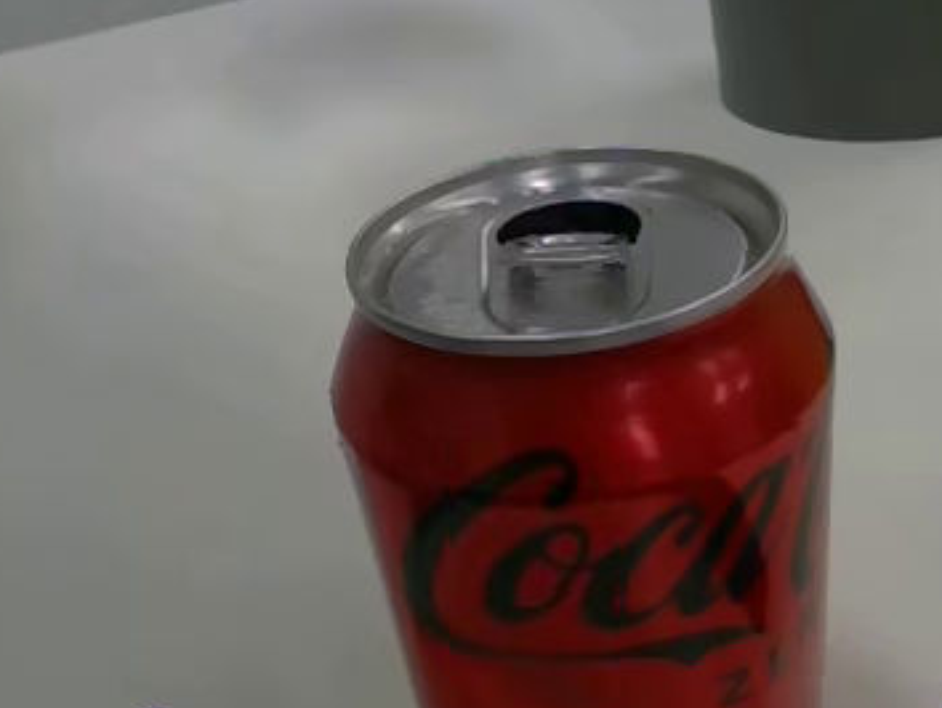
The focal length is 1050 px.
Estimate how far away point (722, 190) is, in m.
0.136
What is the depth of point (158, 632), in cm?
25.4
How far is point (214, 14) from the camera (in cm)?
86.6
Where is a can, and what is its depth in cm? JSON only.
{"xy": [592, 464], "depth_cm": 11.1}
